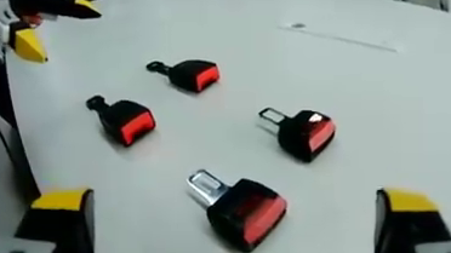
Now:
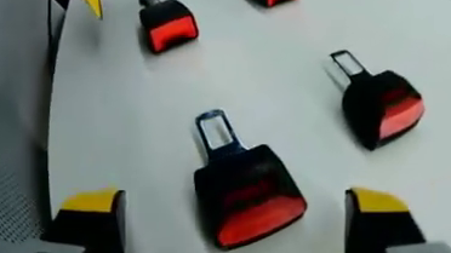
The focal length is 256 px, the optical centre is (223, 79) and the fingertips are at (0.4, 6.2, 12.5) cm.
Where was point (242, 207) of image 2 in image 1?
[249, 214]
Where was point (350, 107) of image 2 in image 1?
[285, 142]
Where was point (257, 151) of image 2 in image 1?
[241, 183]
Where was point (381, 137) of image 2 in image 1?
[312, 152]
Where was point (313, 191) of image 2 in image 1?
[285, 197]
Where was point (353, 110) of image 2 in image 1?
[287, 143]
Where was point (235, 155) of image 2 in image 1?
[228, 190]
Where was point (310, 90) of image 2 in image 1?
[253, 140]
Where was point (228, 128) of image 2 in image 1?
[213, 179]
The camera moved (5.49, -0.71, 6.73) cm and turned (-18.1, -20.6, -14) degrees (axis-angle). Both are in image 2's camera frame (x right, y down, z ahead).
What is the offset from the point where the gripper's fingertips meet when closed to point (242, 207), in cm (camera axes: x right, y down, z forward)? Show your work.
Match in image 1: (249, 214)
Lens distortion: large, but it has little effect on this depth
With the camera's turn undone = (249, 214) rotated by (18.1, 20.6, 14) degrees = (316, 142)
Parallax in x = 316 - 242 = 74 px
Pixels from centre = 316 - 223 = 93 px
Depth = (focal length * move right - pixels from centre * move ahead) / parallax = (256 * 5.49 - 93 * 6.73) / 74 = (1405.44 - 625.89) / 74 = 779.55 / 74 = 10.5 cm
Right of the camera ~ 0.9 cm
Down from the camera ~ 5.8 cm
From the fingertips = (right, down, depth) - fingertips = (0.9, 5.8, 10.5) - (0.4, 6.2, 12.5) = (0.5, -0.4, -2.0) cm
Would the fingertips close on that exact spot? yes
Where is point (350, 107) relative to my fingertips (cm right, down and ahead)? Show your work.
Match in image 1: (285, 142)
Lens distortion: too large to triangulate
Estimated depth ~ 15.7 cm
Right of the camera ~ 8.6 cm
Down from the camera ~ 1.9 cm
From the fingertips = (right, down, depth) - fingertips = (8.6, 1.9, 15.7) - (0.4, 6.2, 12.5) = (8.2, -4.3, 3.2) cm
Would the fingertips close on that exact spot? no
